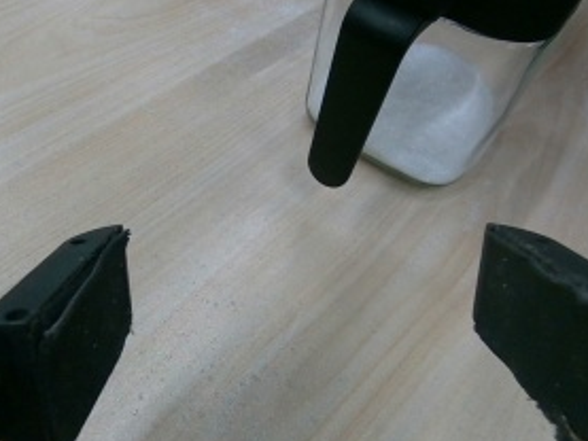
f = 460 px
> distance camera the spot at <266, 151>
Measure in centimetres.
18.7 cm
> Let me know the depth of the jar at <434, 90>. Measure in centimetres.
15.5 cm
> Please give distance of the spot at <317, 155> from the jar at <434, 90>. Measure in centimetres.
4.4 cm
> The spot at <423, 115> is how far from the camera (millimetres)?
163 mm
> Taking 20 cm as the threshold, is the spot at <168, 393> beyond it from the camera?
No
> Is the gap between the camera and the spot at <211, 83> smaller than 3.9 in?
No
